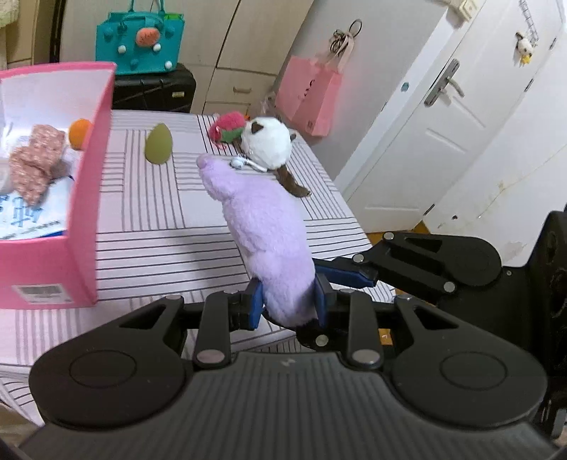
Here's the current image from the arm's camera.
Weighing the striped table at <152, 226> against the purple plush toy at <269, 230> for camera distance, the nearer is the purple plush toy.
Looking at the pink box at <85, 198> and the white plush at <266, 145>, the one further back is the white plush.
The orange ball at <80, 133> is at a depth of 0.251 m.
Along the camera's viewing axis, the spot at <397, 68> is 0.690 m out.
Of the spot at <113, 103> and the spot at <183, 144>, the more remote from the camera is the spot at <113, 103>.
